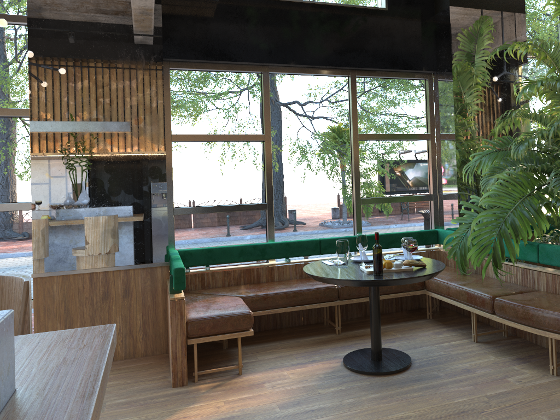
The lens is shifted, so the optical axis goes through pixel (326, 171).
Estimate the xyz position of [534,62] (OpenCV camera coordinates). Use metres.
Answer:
(2.64, -1.39, 6.19)

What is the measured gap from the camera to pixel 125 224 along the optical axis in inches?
161

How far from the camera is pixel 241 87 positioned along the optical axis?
4.91 metres

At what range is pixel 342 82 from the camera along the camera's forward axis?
17.3ft

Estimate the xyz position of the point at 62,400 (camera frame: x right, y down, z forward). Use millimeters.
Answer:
(-466, 405, 858)

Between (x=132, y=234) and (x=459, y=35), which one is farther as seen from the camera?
(x=459, y=35)

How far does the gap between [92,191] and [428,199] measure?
3.45 m

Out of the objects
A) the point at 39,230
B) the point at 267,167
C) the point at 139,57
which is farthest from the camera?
the point at 267,167

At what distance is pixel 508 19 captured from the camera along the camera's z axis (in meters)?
5.53

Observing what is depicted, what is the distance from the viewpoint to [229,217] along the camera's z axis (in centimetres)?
482

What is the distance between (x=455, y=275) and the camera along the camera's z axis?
4657mm

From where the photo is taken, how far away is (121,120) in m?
4.11

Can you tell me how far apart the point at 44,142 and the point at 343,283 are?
8.71 ft

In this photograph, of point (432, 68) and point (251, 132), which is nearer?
point (251, 132)

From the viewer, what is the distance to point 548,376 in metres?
3.39

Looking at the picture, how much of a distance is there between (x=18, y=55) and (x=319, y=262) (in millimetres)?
3192

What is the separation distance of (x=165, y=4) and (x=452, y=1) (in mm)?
2979

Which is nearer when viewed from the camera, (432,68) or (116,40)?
(116,40)

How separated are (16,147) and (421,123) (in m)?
4.06

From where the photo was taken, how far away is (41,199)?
3.89m

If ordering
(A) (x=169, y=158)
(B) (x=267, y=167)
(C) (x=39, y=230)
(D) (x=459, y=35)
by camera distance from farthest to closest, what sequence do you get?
(D) (x=459, y=35), (B) (x=267, y=167), (A) (x=169, y=158), (C) (x=39, y=230)

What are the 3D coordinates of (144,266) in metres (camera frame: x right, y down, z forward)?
(-1.55, 0.81, 4.12)

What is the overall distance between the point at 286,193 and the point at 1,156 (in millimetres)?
2557
